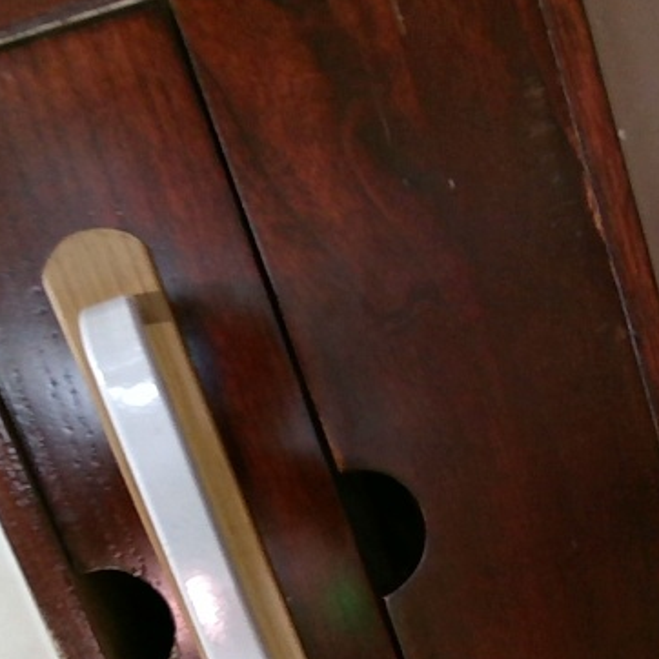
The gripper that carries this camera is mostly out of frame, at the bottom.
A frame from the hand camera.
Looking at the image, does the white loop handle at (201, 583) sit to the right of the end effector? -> No.
